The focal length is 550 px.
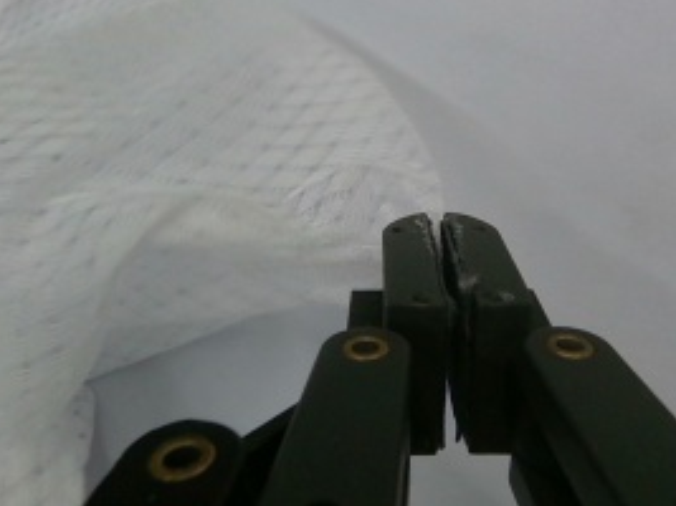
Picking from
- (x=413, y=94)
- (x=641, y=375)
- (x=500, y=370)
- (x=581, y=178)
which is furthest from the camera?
(x=413, y=94)

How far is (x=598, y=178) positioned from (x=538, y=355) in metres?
0.105

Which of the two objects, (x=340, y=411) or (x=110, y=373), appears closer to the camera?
(x=340, y=411)

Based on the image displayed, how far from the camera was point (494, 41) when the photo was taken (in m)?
0.187

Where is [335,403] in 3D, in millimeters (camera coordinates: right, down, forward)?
(0, 17, 64)

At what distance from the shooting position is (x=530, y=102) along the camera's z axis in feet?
0.564

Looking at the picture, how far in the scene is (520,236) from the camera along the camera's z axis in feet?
0.501

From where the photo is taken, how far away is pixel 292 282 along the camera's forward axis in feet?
0.519

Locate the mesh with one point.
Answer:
(120, 218)

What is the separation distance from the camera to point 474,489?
0.127 metres

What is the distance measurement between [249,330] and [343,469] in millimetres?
104

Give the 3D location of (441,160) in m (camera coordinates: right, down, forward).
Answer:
(0.033, -0.029, 0.170)

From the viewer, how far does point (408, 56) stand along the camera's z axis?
0.193 meters

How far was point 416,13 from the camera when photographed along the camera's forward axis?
0.661ft

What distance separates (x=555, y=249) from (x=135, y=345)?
0.121 m

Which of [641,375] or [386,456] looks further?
[641,375]

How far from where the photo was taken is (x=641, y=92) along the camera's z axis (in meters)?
0.163

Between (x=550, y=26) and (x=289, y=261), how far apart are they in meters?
0.122
